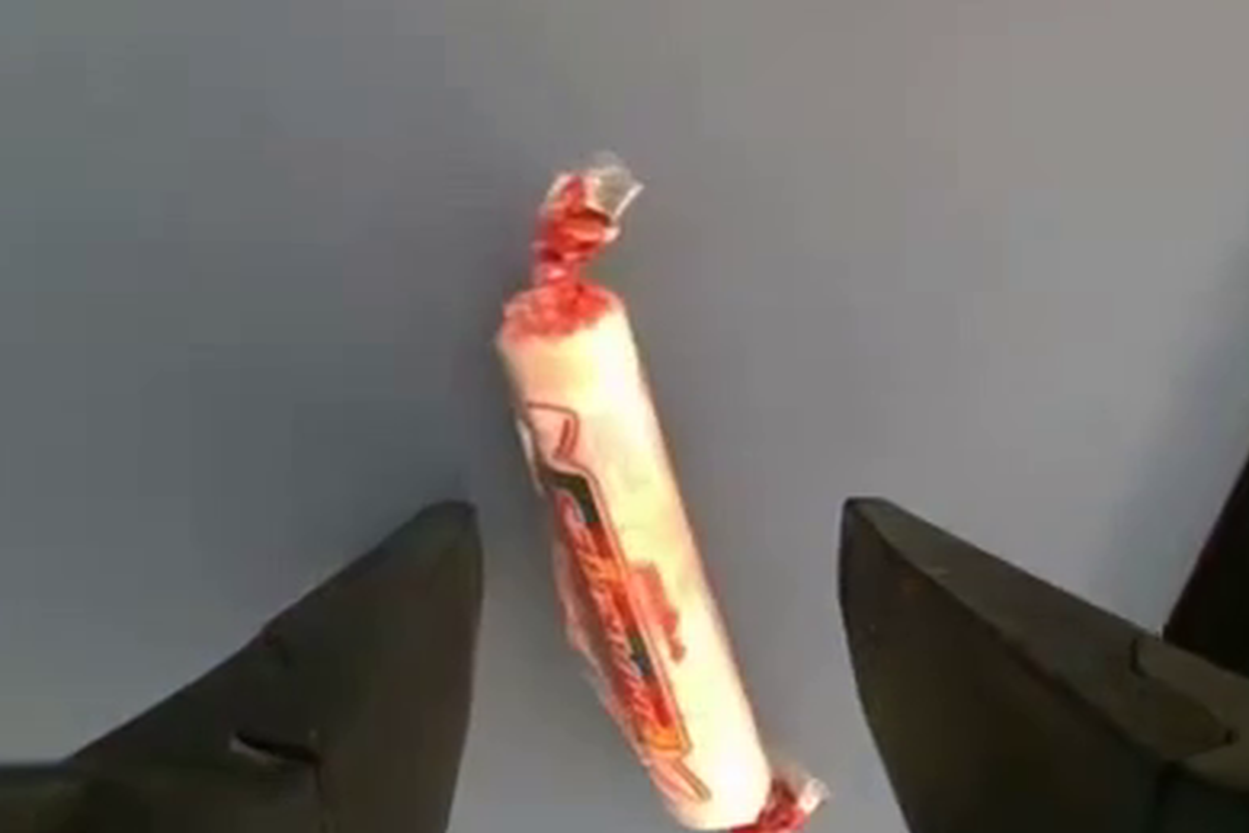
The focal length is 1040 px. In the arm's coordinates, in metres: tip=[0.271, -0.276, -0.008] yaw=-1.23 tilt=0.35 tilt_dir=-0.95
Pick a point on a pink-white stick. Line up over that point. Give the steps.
Pink-white stick: at (629, 543)
Spot straight below the gripper: (654, 536)
Offset right in the picture ≈ -0.007 m
Offset up in the picture ≈ 0.005 m
Picture right, in the arm's axes = (cos(yaw), sin(yaw)) = (cos(-1.23), sin(-1.23)) = (0.334, -0.942)
Picture up, in the arm's axes = (-sin(yaw), cos(yaw)) = (0.942, 0.334)
Move = offset right × picture right + offset up × picture up = -0.007 × (0.334, -0.942) + 0.005 × (0.942, 0.334) = (0.002, 0.008) m
New position = tip + move = (0.271, -0.276) + (0.002, 0.008) = (0.273, -0.268) m
Distance to move = √(0.002² + 0.008²) = 0.008 m
Lined up to begin with (within 0.02 m)? 0.008 < 0.02, so yes
